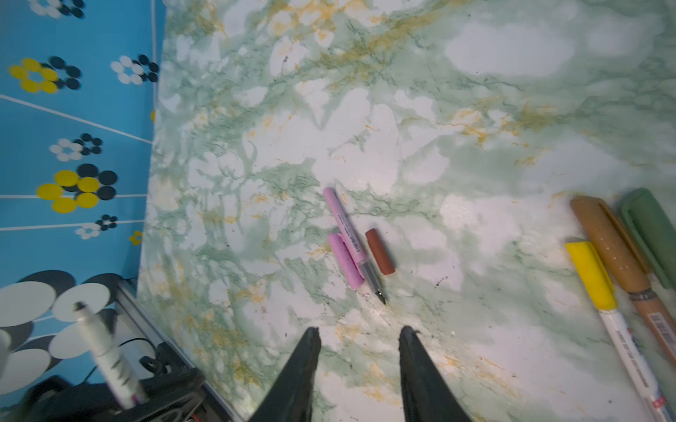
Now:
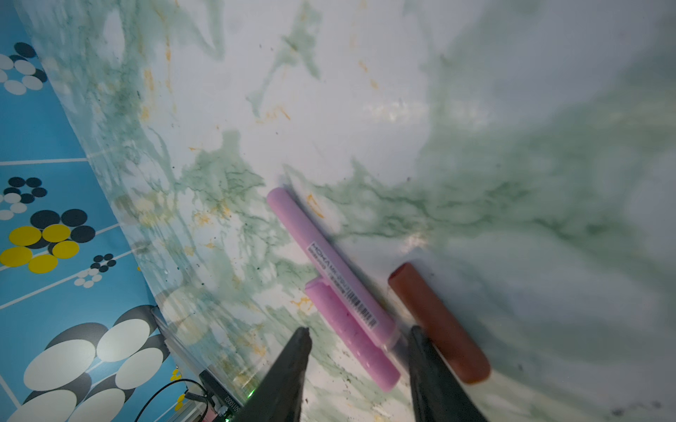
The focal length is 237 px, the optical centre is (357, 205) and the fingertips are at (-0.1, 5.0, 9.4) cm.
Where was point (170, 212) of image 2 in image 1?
[230, 191]
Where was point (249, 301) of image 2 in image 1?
[270, 256]
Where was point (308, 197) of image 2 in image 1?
[341, 195]
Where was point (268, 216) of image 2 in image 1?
[314, 201]
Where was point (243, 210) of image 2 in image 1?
[298, 196]
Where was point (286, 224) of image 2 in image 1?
[329, 203]
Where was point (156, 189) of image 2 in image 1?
[226, 175]
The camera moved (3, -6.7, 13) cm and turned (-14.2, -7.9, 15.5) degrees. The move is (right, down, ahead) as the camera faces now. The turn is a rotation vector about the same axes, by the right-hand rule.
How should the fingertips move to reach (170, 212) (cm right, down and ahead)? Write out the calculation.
Match in image 1: (230, 191)
Lens distortion: small
Without the rotation = (230, 191) rotated by (14.2, 7.9, -15.5) degrees = (259, 163)
Disparity in x = 259 − 170 = 89 px
Pixels from centre = 259 − 357 = -98 px
Depth = (focal length × move right − pixels from centre × move ahead) / disparity = (237 × 3 − (-98) × 13) / 89 = (711 − (-1274)) / 89 = 1985 / 89 = 22.3 cm
Right of the camera ≈ -17.8 cm
Down from the camera ≈ 0.7 cm
Offset = (right, down, depth) − fingertips = (-17.8, 0.7, 22.3) − (-0.1, 5.0, 9.4) = (-17.7, -4.3, 12.9) cm
Between the fingers? no
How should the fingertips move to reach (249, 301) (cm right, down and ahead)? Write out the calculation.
Match in image 1: (270, 256)
Lens distortion: small
Without the rotation = (270, 256) rotated by (14.2, 7.9, -15.5) degrees = (315, 212)
Disparity in y = 212 − 301 = -89 px
Pixels from centre = 212 − 205 = 7 px
Depth = (focal length × move down − pixels from centre × move ahead) / disparity = (237 × (-6.7) − 7 × 13) / (-89) = (-1587.9 − 91) / (-89) = -1678.9 / (-89) = 18.9 cm
Right of the camera ≈ -8.7 cm
Down from the camera ≈ 7.3 cm
Offset = (right, down, depth) − fingertips = (-8.7, 7.3, 18.9) − (-0.1, 5.0, 9.4) = (-8.6, 2.3, 9.5) cm
Between the fingers? no
